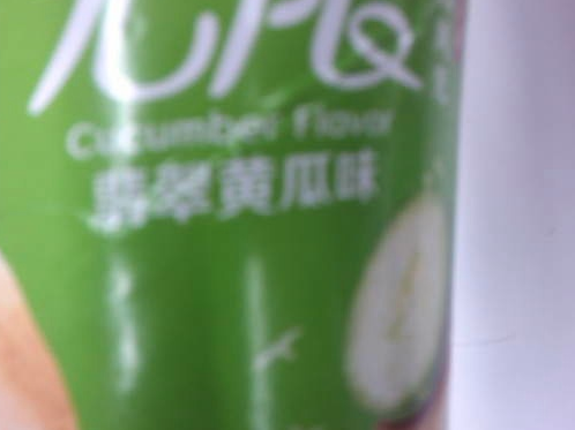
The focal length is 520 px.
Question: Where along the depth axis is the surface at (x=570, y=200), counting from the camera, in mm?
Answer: 234 mm.

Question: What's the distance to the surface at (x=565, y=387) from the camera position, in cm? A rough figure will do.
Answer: 23 cm.

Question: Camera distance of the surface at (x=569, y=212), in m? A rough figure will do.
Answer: 0.23 m.

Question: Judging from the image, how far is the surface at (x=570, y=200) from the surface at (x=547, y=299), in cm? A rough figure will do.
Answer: 5 cm.

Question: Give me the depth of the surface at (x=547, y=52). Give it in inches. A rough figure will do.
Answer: 10 in.

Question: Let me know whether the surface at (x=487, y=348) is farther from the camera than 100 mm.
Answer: Yes.

